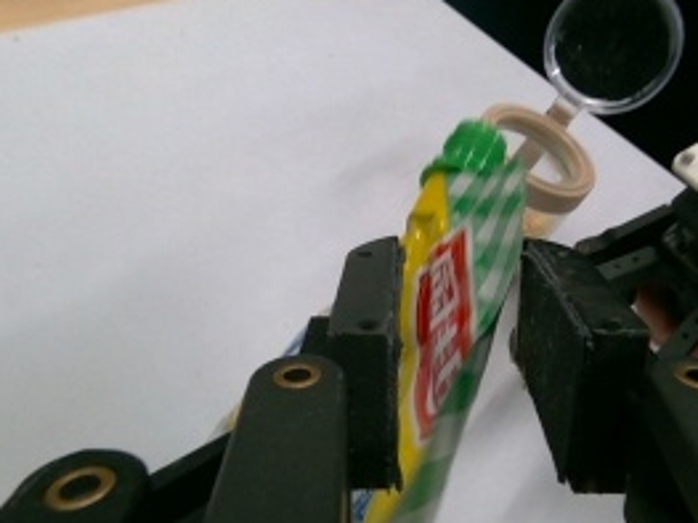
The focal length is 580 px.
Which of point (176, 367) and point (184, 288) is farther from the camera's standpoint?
point (184, 288)

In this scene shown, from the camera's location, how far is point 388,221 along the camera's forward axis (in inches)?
15.49

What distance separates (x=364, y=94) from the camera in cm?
47.7

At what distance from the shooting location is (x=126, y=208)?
1.089 ft

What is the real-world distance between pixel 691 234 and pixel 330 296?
7.60 inches

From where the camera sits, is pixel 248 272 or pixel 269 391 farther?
pixel 248 272

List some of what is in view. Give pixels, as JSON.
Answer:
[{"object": "pouch", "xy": [452, 290]}]

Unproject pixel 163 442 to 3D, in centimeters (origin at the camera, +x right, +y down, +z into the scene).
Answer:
(-8.1, 7.9, 25.9)

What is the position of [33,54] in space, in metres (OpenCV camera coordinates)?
(-0.197, -0.130, 0.384)

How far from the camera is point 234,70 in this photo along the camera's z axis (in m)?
0.441

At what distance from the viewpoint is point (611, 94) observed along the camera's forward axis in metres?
0.356

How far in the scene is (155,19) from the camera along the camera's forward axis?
17.63 inches

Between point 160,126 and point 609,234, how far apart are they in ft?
0.917

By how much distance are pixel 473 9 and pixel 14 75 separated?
2.028ft

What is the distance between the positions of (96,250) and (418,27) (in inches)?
15.97

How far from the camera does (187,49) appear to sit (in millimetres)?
438

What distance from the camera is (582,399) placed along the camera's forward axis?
0.245 ft

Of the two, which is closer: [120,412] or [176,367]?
[120,412]
